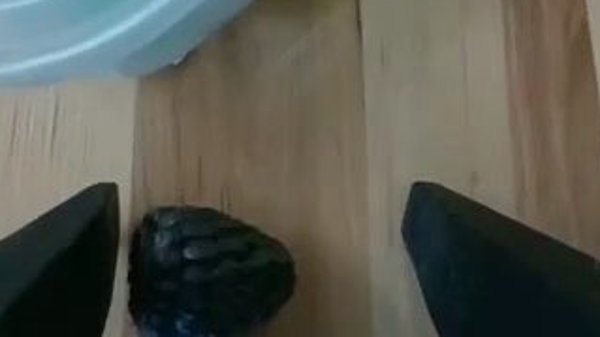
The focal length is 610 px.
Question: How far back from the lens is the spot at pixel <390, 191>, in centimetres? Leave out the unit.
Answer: 11.4

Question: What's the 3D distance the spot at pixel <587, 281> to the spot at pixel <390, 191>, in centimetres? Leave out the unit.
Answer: 4.3

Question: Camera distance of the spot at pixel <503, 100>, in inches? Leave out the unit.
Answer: 4.7

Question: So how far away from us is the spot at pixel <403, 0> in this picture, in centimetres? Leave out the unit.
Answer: 12.1

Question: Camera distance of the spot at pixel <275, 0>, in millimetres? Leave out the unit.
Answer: 118

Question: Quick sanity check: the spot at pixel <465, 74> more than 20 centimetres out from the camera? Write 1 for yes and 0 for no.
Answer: 0

